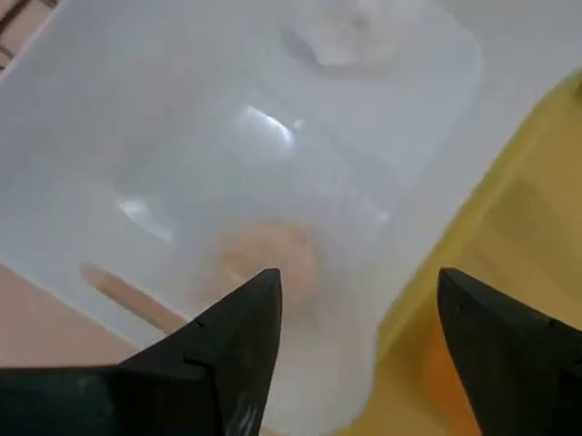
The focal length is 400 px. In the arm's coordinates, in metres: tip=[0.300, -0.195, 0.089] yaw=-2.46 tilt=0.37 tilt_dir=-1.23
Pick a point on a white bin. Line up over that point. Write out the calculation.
White bin: at (234, 158)
Spot straight below the gripper: (319, 255)
Error right in the picture ≈ -0.041 m
Error up in the picture ≈ 0.048 m
Picture right, in the arm's axes = (cos(yaw), sin(yaw)) = (cos(-2.46), sin(-2.46)) = (-0.777, -0.630)
Picture up, in the arm's axes = (-sin(yaw), cos(yaw)) = (0.630, -0.777)
Move = error right × picture right + error up × picture up = -0.041 × (-0.777, -0.630) + 0.048 × (0.630, -0.777) = (0.062, -0.011) m
Goal = tip + move = (0.300, -0.195) + (0.062, -0.011) = (0.362, -0.206) m
Distance to move = √(0.062² + (-0.011)²) = 0.063 m
Lined up before moving (within 0.02 m)? 0.063 ≥ 0.02, so no
